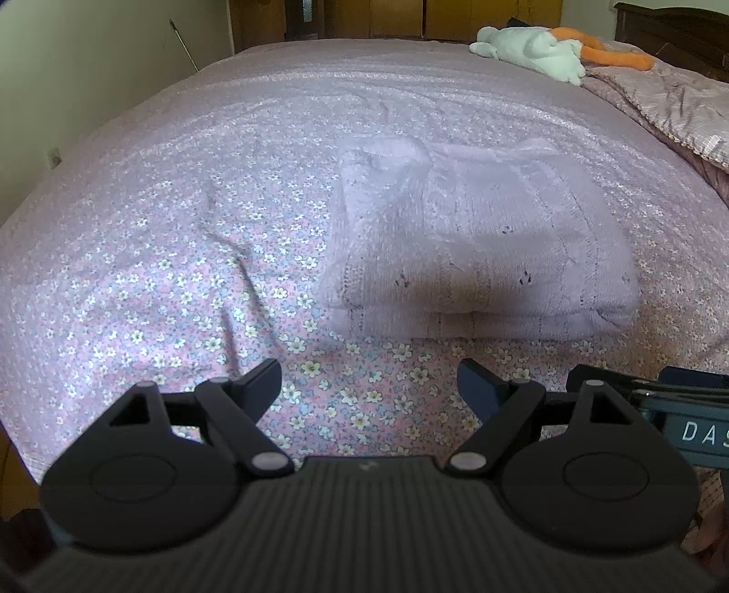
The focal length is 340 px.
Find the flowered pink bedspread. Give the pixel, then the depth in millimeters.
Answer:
[151,283], 232 millimeters

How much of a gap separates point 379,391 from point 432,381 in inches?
1.26

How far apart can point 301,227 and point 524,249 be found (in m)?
0.175

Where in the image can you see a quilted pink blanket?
(674,105)

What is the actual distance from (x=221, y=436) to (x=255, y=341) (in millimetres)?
145

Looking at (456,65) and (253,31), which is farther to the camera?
(253,31)

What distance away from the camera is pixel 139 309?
0.216m

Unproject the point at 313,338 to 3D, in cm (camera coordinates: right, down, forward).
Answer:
(-3.6, 3.4, 21.2)

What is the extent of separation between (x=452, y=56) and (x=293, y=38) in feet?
6.943

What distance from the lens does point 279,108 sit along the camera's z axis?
0.487m

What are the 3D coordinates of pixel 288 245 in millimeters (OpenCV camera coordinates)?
(-64, -31, 263)

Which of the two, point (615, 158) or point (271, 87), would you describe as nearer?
point (615, 158)

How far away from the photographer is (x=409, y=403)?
183mm

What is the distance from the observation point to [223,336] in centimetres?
20.7

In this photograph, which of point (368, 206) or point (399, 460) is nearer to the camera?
point (399, 460)

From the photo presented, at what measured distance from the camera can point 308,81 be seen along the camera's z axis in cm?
61.3

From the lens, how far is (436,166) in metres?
0.260

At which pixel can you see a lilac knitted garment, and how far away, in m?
[479,241], 0.195 m

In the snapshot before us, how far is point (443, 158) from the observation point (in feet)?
0.907

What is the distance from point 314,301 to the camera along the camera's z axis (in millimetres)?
229
